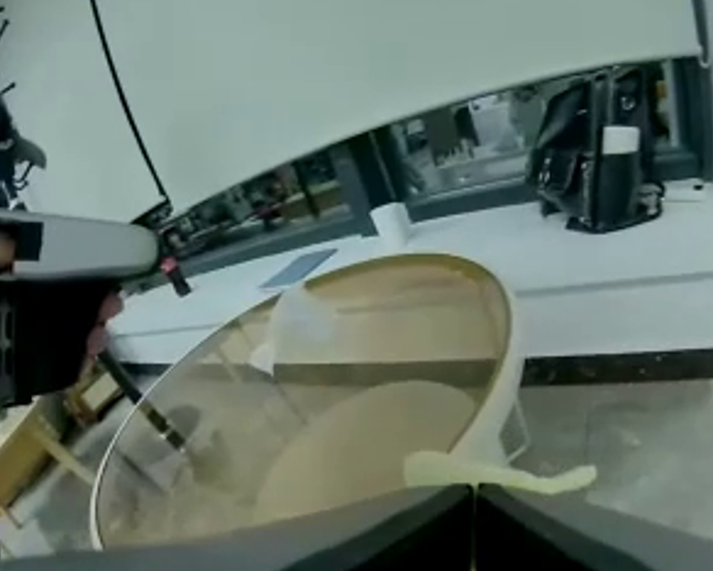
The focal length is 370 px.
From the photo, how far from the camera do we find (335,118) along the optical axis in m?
0.941

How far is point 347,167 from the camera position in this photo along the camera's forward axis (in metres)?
1.052

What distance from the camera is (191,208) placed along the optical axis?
143.2 cm

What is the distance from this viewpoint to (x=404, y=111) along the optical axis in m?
0.838

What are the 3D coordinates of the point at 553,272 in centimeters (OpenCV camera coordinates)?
(37.5, -3.1, 64.4)

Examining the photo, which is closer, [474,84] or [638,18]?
[638,18]

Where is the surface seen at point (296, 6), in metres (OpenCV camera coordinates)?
(-0.188, -0.685, 0.840)

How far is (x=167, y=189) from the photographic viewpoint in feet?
4.767

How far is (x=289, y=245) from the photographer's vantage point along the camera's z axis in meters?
1.436

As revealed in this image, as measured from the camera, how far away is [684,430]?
0.501m

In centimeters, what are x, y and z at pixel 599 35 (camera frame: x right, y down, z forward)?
(43.0, -50.8, 53.8)

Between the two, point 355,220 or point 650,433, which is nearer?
point 650,433

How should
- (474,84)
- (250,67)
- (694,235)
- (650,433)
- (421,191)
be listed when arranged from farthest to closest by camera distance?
(421,191)
(250,67)
(474,84)
(650,433)
(694,235)

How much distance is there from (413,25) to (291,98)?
15.19 inches

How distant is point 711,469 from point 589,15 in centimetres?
91.7

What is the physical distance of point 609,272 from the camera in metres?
0.579

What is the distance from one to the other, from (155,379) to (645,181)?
2.370 meters

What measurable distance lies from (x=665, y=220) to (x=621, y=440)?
1.510 feet

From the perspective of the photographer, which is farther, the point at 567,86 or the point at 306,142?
the point at 306,142

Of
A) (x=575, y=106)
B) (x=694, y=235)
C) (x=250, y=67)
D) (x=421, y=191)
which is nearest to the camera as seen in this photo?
(x=694, y=235)

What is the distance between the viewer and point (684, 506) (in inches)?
15.51

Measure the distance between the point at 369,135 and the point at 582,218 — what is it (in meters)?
0.713

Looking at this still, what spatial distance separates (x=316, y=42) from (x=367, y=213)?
476mm
